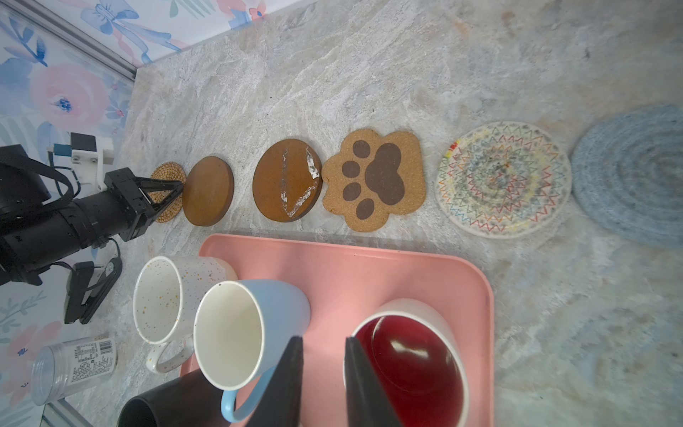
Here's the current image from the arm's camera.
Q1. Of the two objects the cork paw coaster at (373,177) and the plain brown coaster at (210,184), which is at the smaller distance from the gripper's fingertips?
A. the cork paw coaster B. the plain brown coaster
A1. A

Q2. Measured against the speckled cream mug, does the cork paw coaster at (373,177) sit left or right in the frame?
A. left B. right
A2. B

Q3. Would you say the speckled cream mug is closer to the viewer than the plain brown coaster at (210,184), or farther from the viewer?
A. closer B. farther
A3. A

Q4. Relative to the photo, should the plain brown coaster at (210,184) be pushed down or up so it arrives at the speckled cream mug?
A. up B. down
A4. B

